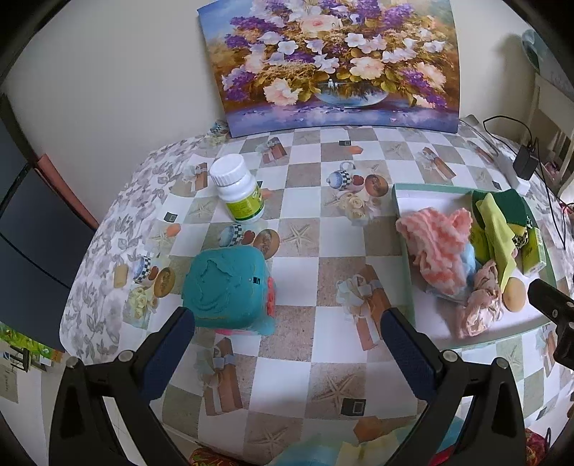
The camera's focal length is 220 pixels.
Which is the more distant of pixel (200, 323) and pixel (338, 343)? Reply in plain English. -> For pixel (200, 323) versus pixel (338, 343), the deeper object is pixel (338, 343).
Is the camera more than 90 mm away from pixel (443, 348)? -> Yes
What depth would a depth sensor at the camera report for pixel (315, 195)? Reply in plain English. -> The picture puts pixel (315, 195) at a depth of 348 mm.
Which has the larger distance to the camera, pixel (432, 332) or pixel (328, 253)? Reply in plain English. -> Of the two, pixel (432, 332) and pixel (328, 253), the farther is pixel (328, 253).
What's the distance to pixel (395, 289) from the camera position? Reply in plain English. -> The range from the camera to pixel (395, 289) is 242 mm.
